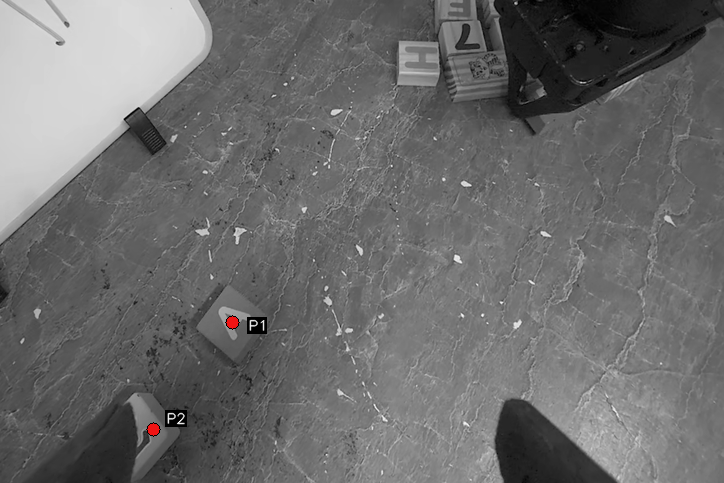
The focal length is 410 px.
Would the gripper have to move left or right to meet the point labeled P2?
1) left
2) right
1

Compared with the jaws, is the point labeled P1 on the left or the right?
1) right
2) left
2

